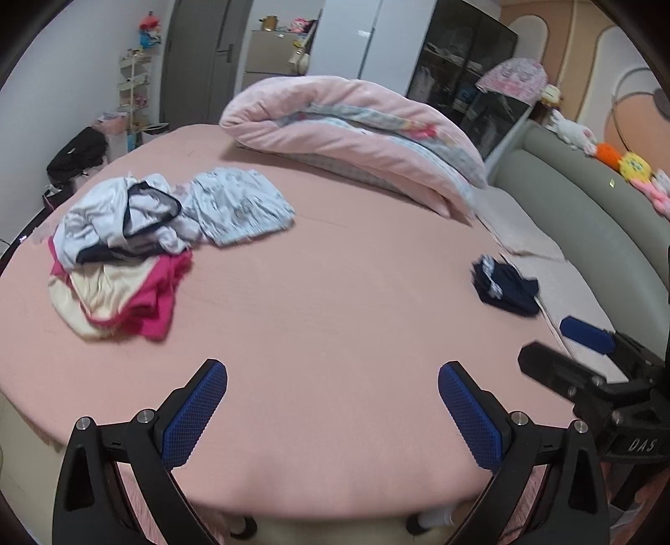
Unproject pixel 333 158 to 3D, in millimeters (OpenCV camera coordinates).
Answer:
(0, -422, 789)

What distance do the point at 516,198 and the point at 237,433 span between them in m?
1.588

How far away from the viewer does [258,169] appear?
0.742 meters

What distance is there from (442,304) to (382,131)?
1.890ft

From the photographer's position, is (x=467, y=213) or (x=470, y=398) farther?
(x=467, y=213)

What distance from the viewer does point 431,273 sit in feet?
1.815

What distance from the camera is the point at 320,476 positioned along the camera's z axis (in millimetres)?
234

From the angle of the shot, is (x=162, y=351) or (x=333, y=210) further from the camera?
(x=333, y=210)

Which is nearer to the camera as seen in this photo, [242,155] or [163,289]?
[163,289]

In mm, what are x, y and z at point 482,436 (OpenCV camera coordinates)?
(50, 50, 65)

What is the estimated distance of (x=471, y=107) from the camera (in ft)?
5.234

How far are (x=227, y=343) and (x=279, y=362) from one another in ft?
0.255

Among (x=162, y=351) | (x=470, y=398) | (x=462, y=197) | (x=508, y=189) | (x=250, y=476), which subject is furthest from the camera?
(x=508, y=189)

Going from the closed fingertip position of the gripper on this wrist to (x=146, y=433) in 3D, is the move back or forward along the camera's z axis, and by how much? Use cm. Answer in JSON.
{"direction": "back", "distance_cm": 7.6}

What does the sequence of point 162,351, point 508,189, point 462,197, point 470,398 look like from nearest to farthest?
point 470,398, point 162,351, point 462,197, point 508,189

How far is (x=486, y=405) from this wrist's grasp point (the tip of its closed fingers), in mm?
80

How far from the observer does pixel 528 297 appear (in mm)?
541

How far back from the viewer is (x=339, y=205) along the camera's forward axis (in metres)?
0.678

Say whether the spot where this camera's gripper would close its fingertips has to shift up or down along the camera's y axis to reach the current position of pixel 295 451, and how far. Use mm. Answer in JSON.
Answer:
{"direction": "down", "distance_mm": 154}

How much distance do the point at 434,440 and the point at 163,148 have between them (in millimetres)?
1216

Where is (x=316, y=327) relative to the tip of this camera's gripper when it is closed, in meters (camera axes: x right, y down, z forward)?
(-0.025, 0.027, 0.253)

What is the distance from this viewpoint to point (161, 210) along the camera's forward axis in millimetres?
345

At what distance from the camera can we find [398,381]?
34.6cm

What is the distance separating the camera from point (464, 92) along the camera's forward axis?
4.910 ft

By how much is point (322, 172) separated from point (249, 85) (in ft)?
4.979

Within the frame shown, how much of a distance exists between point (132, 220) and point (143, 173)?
49.2cm

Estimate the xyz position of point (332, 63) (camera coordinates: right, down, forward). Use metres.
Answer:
(-0.007, -1.616, 1.373)
